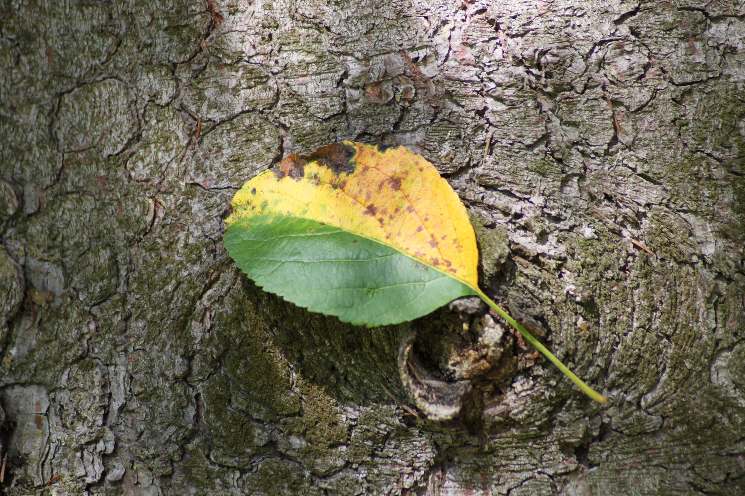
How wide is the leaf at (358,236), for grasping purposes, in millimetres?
48

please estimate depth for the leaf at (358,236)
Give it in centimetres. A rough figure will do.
13

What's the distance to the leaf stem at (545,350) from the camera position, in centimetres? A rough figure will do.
13

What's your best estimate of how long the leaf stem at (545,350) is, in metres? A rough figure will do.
0.04

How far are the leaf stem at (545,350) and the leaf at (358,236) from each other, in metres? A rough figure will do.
0.06

